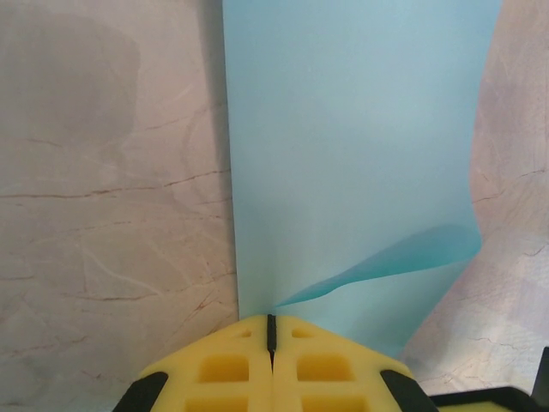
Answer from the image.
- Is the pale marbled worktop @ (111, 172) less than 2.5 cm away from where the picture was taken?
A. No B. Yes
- A
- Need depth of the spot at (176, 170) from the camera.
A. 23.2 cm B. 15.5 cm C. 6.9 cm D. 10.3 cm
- C
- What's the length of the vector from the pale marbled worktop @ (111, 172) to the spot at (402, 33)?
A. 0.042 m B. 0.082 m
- B
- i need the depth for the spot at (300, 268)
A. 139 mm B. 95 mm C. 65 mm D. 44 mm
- B
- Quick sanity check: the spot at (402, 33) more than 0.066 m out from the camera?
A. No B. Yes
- B
